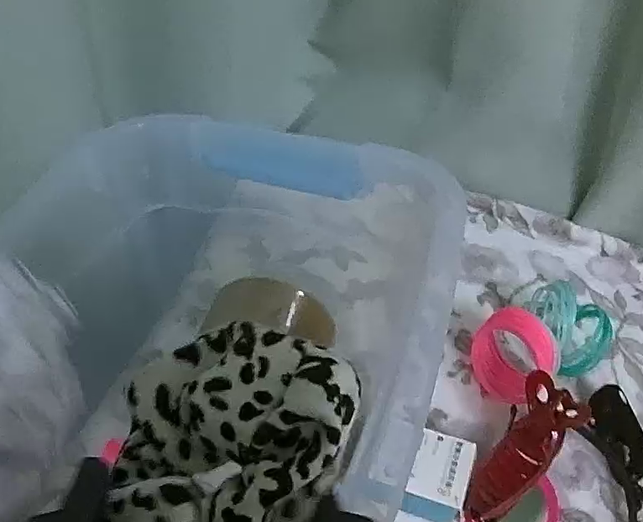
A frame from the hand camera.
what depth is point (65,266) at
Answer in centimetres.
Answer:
The camera is 25.7 centimetres from point (65,266).
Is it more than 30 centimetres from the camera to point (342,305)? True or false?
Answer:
True.
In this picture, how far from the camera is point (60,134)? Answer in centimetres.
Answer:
Approximately 31.8 centimetres.
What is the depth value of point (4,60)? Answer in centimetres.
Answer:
Roughly 25.3 centimetres.
